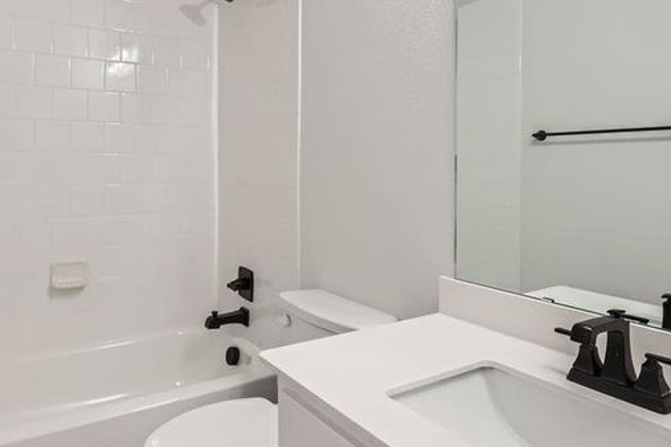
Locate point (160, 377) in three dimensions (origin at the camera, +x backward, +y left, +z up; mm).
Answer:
(-2344, 873, -745)

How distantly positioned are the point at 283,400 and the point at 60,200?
1.67 m

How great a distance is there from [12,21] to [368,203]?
1744mm

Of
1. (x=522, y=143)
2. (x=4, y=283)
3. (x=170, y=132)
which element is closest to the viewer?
(x=522, y=143)

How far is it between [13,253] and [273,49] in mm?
1463

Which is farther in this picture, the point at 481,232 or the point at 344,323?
the point at 344,323

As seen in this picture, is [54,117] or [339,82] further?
[54,117]

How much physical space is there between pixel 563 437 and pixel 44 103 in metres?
2.18

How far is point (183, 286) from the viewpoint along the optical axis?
2.45 meters

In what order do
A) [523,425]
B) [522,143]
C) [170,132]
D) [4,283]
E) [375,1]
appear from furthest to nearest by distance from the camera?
[170,132], [4,283], [375,1], [522,143], [523,425]

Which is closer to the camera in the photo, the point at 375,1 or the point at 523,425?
the point at 523,425

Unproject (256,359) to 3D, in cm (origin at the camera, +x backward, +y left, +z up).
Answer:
(-210, 36, -57)

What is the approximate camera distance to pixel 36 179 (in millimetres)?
1979

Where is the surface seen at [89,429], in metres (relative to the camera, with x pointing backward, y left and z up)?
(-1.58, 0.83, -0.68)

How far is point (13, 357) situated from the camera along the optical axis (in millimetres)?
1991

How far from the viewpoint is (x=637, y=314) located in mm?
992

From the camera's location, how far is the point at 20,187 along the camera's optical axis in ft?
6.38

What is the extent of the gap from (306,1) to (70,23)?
1.14 metres

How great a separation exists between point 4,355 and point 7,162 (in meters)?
0.85

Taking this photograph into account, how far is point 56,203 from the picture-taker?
2.04 meters

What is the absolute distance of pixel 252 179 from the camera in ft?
7.22

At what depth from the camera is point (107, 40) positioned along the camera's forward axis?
207cm

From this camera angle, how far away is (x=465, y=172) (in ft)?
4.19
